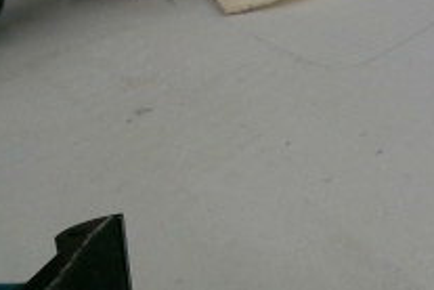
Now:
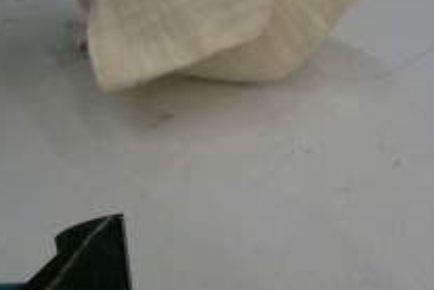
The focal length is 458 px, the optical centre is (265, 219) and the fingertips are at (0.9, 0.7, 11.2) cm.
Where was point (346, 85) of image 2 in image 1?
[328, 72]
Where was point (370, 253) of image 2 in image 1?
[349, 244]
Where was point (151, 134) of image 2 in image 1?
[128, 128]
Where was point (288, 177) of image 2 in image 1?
[266, 169]
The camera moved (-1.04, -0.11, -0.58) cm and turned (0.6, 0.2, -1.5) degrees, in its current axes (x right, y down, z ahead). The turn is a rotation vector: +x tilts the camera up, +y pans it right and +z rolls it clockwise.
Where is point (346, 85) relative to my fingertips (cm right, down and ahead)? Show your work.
In image 1: (328, 72)
Lens distortion: small
Corrected for the turn = (328, 72) rotated by (-0.6, -0.2, 1.5) degrees = (330, 79)
Parallax in x = 330 − 346 = -16 px
Pixels from centre = 330 − 265 = 65 px
Depth = (focal length × move right − pixels from centre × move ahead) / parallax = (458 × (-1.04) − 65 × (-0.58)) / (-16) = (-476.32 − (-37.7)) / (-16) = -438.62 / (-16) = 27.4 cm
Right of the camera = (x − centre x) × depth / focal length = (346 − 265) × 27.4 / 458 = 4.8 cm
Down from the camera = (y − centre y) × depth / focal length = (85 − 219) × 27.4 / 458 = -8.0 cm
Offset = (right, down, depth) − fingertips = (4.8, -8.0, 27.4) − (0.9, 0.7, 11.2) = (3.9, -8.7, 16.2) cm
Between the fingers? no
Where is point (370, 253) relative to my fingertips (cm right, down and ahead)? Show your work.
In image 1: (349, 244)
Lens distortion: small
Corrected for the turn = (349, 244) rotated by (-0.6, -0.2, 1.5) degrees = (347, 251)
Parallax in x = 347 − 370 = -23 px
Pixels from centre = 347 − 265 = 82 px
Depth = (focal length × move right − pixels from centre × move ahead) / parallax = (458 × (-1.04) − 82 × (-0.58)) / (-23) = (-476.32 − (-47.56)) / (-23) = -428.76 / (-23) = 18.6 cm
Right of the camera = (x − centre x) × depth / focal length = (370 − 265) × 18.6 / 458 = 4.3 cm
Down from the camera = (y − centre y) × depth / focal length = (253 − 219) × 18.6 / 458 = 1.4 cm
Offset = (right, down, depth) − fingertips = (4.3, 1.4, 18.6) − (0.9, 0.7, 11.2) = (3.4, 0.7, 7.4) cm
Between the fingers? no
